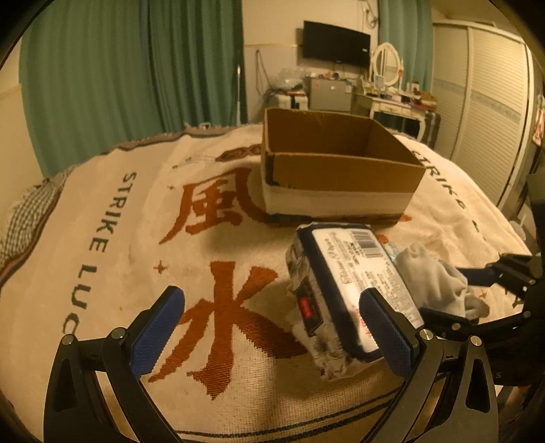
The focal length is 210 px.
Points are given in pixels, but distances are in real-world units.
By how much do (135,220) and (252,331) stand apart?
0.904ft

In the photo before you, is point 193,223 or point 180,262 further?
point 193,223

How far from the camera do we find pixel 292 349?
0.16 metres

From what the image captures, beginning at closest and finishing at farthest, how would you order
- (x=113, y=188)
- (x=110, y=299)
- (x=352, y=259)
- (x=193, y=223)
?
(x=352, y=259) < (x=110, y=299) < (x=193, y=223) < (x=113, y=188)

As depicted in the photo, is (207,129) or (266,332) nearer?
(266,332)

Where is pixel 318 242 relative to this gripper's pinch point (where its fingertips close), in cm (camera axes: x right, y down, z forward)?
(3.7, -2.5, 2.3)

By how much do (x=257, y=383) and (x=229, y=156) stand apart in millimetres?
410

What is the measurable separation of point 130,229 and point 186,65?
6.702ft

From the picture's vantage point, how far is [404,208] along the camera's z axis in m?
0.27

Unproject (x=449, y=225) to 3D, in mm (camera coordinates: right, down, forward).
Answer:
(323, -8, 277)

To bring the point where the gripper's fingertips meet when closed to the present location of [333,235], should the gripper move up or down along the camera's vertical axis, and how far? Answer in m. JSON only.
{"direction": "up", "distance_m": 0.030}

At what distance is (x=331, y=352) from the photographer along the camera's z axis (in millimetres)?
111

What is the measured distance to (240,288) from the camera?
219 mm

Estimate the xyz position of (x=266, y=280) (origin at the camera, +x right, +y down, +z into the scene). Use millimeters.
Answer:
(-4, 55, 224)

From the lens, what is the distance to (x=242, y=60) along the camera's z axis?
4.948 ft

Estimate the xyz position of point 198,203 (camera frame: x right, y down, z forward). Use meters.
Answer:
(-0.114, -0.042, 0.322)

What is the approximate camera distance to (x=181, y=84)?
1.57 metres

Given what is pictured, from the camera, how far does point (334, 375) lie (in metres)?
0.11

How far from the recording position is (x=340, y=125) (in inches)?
13.69

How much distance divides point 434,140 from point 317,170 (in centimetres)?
257.2

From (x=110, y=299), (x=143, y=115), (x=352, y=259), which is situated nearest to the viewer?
(x=352, y=259)

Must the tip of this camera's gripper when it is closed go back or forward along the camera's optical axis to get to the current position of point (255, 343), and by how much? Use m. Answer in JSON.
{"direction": "forward", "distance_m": 0.033}

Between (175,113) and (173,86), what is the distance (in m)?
0.30

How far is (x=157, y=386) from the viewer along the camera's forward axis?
0.14m

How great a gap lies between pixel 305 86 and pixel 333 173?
1.71 meters

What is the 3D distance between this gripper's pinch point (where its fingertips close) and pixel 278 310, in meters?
0.08

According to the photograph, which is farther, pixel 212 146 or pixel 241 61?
pixel 241 61
